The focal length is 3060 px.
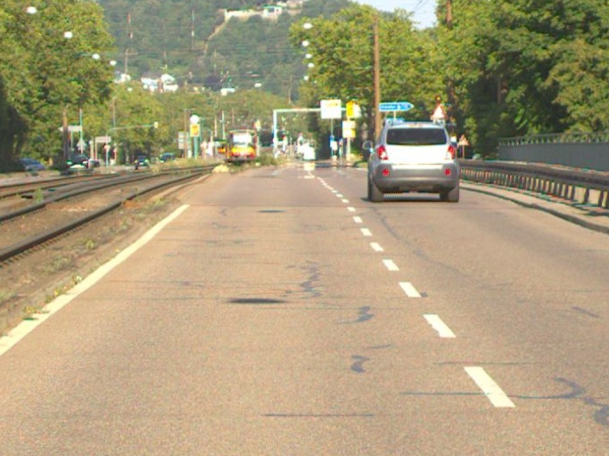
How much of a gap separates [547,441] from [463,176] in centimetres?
4747

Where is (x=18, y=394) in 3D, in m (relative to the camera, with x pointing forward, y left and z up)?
(18.00, 1.68, -0.98)

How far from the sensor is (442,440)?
15429 millimetres

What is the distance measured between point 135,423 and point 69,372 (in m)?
3.43

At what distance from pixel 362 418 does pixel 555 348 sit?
5.06 m

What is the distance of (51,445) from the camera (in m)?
15.0

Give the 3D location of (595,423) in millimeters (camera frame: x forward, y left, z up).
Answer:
(16280, -1546, -1032)

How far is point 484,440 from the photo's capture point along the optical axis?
15.4 meters

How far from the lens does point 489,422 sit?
16.3m

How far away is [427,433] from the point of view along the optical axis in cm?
1583

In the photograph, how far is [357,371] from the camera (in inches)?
780

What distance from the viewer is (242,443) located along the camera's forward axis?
49.7 feet

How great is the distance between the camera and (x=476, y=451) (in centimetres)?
1490

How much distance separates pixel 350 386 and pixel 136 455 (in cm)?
410

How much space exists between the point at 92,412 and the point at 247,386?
2014mm

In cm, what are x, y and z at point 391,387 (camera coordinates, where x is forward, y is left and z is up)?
(1860, -53, -97)

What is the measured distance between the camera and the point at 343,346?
22046 millimetres

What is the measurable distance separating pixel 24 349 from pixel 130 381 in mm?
2559
